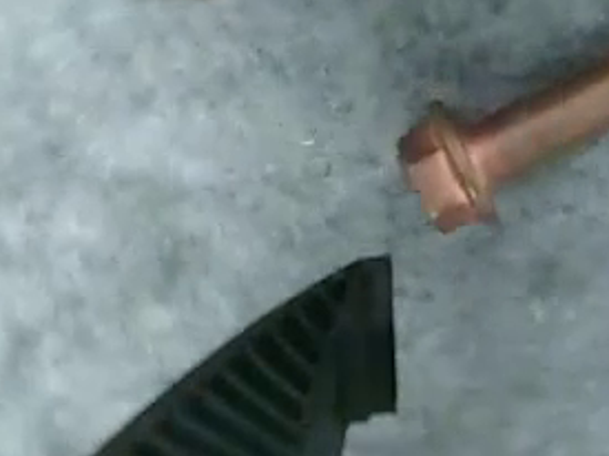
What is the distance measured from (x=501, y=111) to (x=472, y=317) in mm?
38

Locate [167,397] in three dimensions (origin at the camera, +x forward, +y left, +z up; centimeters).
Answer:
(10.7, 1.4, -1.7)

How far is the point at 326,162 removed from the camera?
0.16m

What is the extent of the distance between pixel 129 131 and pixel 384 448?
0.07 metres

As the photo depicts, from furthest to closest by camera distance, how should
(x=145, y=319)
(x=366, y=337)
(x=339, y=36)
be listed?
(x=145, y=319) → (x=339, y=36) → (x=366, y=337)

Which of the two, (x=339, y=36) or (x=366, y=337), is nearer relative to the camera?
(x=366, y=337)

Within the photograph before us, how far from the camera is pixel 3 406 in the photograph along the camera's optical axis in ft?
0.59

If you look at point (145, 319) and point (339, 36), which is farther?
point (145, 319)

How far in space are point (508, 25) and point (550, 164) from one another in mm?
23

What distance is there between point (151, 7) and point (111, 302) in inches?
1.92

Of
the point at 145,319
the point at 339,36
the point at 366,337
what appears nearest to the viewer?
the point at 366,337

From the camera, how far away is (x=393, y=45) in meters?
0.15

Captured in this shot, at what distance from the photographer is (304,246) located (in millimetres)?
163

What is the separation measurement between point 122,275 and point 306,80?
0.04 meters

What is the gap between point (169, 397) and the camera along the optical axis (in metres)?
0.11

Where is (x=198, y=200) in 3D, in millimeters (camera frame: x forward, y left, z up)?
(161, 16, 4)

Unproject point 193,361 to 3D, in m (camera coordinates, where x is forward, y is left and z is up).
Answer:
(0.172, 0.018, -0.022)

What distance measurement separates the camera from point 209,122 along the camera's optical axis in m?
0.16

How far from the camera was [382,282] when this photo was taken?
0.12m

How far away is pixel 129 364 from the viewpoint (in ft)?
0.57

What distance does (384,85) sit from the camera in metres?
0.15
